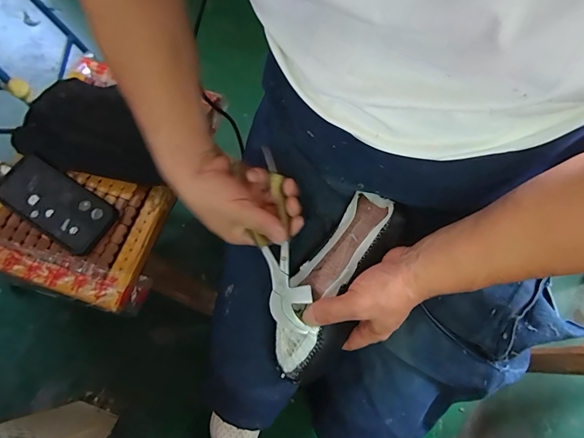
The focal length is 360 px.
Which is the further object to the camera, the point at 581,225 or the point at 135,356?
the point at 135,356

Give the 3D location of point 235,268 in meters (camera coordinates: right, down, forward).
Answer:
(-0.065, 0.059, 0.438)

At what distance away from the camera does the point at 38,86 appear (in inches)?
53.26

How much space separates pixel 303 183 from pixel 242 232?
84 mm

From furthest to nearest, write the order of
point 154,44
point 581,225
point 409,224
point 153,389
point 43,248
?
point 153,389 → point 43,248 → point 409,224 → point 154,44 → point 581,225

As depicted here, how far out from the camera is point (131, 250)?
1.724 feet

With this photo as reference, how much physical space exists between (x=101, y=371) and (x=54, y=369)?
153 mm

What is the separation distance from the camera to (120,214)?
54.2cm

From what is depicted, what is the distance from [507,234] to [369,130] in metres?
0.15

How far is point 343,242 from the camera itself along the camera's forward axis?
0.40m

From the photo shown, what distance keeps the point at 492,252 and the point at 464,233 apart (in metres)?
0.03

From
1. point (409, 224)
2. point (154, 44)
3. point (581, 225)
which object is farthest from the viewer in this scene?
point (409, 224)

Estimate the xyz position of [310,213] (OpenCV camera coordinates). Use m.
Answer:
(0.021, -0.006, 0.400)

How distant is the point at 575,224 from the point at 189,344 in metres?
0.90

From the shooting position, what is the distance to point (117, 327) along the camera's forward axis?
3.159ft

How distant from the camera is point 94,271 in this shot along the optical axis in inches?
20.26

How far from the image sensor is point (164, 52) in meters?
0.35

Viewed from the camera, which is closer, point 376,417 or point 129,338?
point 376,417

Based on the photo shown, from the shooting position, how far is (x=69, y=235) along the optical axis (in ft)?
1.71

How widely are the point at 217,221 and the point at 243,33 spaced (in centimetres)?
30.8

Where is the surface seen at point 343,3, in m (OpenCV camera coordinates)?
(0.034, -0.138, 0.231)

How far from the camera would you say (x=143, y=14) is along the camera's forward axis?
0.33 metres

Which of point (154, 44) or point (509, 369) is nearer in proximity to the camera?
point (154, 44)
